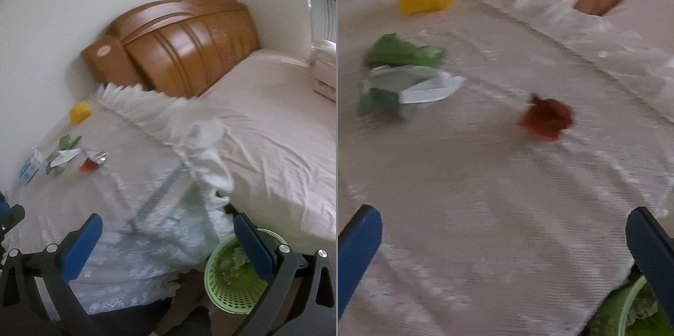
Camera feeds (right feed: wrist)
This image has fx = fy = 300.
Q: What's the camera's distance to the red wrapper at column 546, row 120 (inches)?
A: 11
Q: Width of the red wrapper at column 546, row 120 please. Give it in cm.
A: 4
